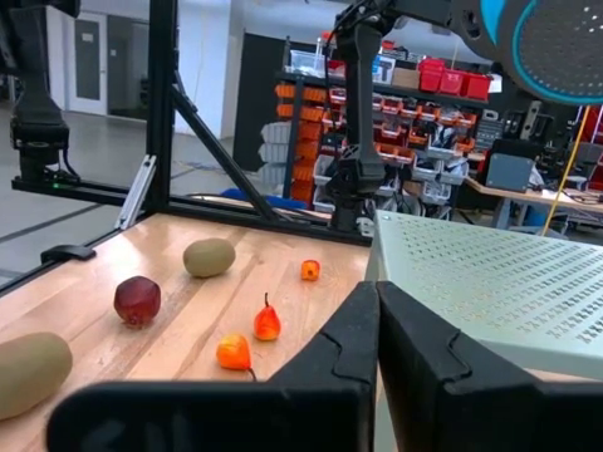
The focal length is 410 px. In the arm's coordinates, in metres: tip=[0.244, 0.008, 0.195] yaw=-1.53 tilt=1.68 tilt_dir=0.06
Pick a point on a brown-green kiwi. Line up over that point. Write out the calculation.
Brown-green kiwi: pixel (18, 374)
Spot straight below the gripper: below the picture
Error right in the picture ≈ -0.211 m
Error up in the picture ≈ 0.145 m
Picture right, in the arm's axes = (cos(yaw), sin(yaw)) = (cos(-1.53), sin(-1.53)) = (0.041, -0.999)
Picture up, in the arm's axes = (-sin(yaw), cos(yaw)) = (0.999, 0.041)
Move = error right * picture right + error up * picture up = -0.211 * (0.041, -0.999) + 0.145 * (0.999, 0.041) = (0.136, 0.217) m
Target = tip + move = (0.244, 0.008) + (0.136, 0.217) = (0.380, 0.225) m
Length of the move = sqrt(0.136^2 + 0.217^2) = 0.256 m
Lined up to begin with (within 0.02 m)? 0.256 >= 0.02, so no
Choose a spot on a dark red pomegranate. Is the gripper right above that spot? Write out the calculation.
Dark red pomegranate: pixel (137, 296)
Spot straight below the gripper: below the picture
Error right in the picture ≈ -0.188 m
Error up in the picture ≈ 0.274 m
Picture right, in the arm's axes = (cos(yaw), sin(yaw)) = (cos(-1.53), sin(-1.53)) = (0.041, -0.999)
Picture up, in the arm's axes = (-sin(yaw), cos(yaw)) = (0.999, 0.041)
Move = error right * picture right + error up * picture up = -0.188 * (0.041, -0.999) + 0.274 * (0.999, 0.041) = (0.266, 0.199) m
Target = tip + move = (0.244, 0.008) + (0.266, 0.199) = (0.510, 0.207) m
Length of the move = sqrt(0.266^2 + 0.199^2) = 0.332 m
Lined up (within 0.02 m)? 0.332 >= 0.02, so no
